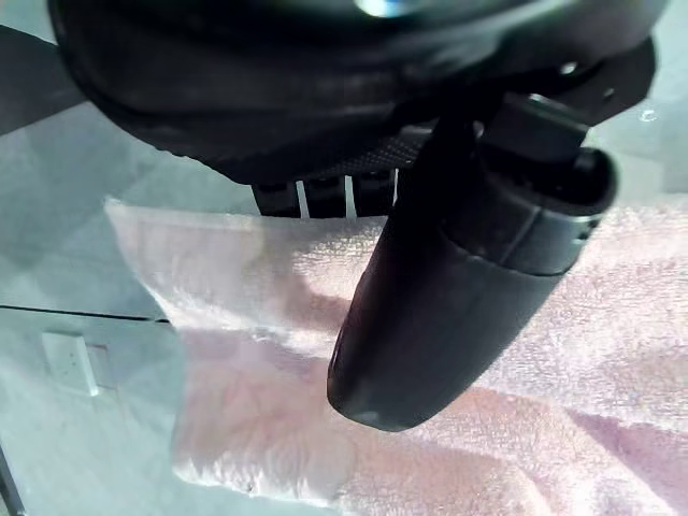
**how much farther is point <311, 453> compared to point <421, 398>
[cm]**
7.2 centimeters.

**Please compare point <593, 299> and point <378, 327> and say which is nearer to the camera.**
Point <378, 327>.

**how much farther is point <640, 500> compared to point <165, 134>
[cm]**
6.2 centimeters.

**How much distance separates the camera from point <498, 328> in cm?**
6.3 centimeters.

